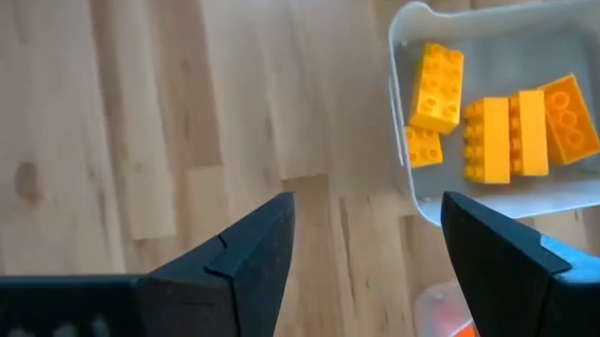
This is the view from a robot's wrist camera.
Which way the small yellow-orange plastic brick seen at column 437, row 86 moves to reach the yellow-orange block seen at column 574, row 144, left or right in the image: right.
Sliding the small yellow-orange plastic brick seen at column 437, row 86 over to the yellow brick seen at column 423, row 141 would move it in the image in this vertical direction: down.
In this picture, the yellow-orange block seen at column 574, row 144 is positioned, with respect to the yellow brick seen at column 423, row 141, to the right.
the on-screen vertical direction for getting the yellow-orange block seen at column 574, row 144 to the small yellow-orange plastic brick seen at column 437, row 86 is up
